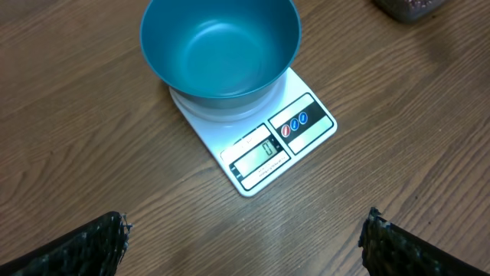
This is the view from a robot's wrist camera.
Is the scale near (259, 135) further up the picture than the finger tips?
Yes.
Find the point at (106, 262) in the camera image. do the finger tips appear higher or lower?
Higher.
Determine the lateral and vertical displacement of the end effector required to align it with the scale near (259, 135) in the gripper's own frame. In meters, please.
0.016 m to the right, then 0.058 m down.
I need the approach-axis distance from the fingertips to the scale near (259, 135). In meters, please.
Approx. 0.204 m.
